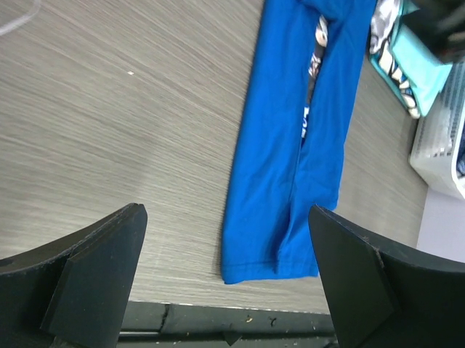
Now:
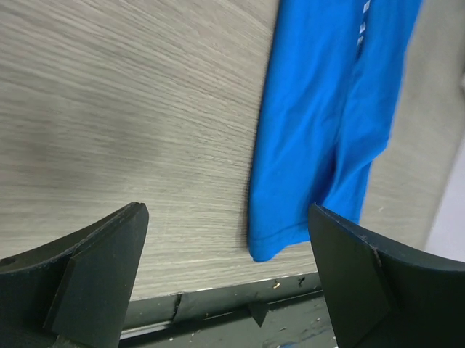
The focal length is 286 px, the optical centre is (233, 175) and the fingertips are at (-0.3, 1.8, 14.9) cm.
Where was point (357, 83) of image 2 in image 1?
[304, 159]
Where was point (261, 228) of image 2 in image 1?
[230, 257]
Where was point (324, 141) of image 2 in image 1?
[281, 199]
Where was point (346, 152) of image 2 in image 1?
[298, 209]
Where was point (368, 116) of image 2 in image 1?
[317, 183]
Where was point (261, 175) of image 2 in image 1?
[232, 219]
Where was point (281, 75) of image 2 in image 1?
[245, 153]
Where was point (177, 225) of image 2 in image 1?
[169, 248]
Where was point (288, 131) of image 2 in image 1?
[252, 190]
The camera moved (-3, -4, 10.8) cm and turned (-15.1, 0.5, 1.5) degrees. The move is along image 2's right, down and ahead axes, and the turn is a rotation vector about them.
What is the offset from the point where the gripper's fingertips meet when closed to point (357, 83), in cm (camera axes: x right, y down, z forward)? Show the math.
In image 1: (304, 159)
Lens distortion: small
With the camera's turn undone = (304, 159) rotated by (15.1, -0.5, -1.5) degrees = (304, 79)
Shift in x = 304 − 357 = -53 px
Pixels from centre = 304 − 233 = 71 px
Depth = (focal length × move right − pixels from centre × move ahead) / shift = (286 × (-3) − 71 × 10.8) / (-53) = (-858 − 766.8) / (-53) = -1624.8 / (-53) = 30.7 cm
Right of the camera ≈ 13.4 cm
Down from the camera ≈ -10.0 cm
From the fingertips = (right, down, depth) − fingertips = (13.4, -10.0, 30.7) − (-0.3, 1.8, 14.9) = (13.7, -11.8, 15.8) cm
Between the fingers? no
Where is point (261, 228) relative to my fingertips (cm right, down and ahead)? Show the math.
In image 1: (230, 257)
Lens distortion: small
With the camera's turn undone = (230, 257) rotated by (15.1, -0.5, -1.5) degrees = (229, 180)
Shift in y = 180 − 228 = -48 px
Pixels from centre = 180 − 175 = 5 px
Depth = (focal length × move down − pixels from centre × move ahead) / shift = (286 × (-4) − 5 × 10.8) / (-48) = (-1144 − 54) / (-48) = -1198 / (-48) = 25.0 cm
Right of the camera = (x − centre x) × depth / focal length = (261 − 233) × 25.0 / 286 = 2.4 cm
Down from the camera = (y − centre y) × depth / focal length = (228 − 175) × 25.0 / 286 = 4.6 cm
From the fingertips = (right, down, depth) − fingertips = (2.4, 4.6, 25.0) − (-0.3, 1.8, 14.9) = (2.7, 2.8, 10.1) cm
Between the fingers? no
